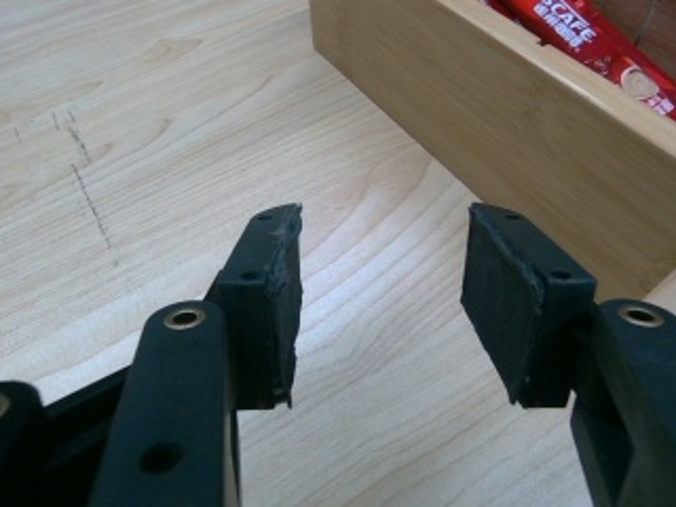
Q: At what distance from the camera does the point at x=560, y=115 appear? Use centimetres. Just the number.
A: 15.1
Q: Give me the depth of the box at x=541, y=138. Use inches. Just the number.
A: 6.4
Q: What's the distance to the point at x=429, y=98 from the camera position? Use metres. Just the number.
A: 0.209
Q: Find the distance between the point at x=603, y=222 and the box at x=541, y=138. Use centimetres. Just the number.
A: 3.7
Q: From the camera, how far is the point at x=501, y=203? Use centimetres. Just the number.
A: 20.1
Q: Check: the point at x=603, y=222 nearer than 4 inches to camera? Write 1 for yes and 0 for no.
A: 0
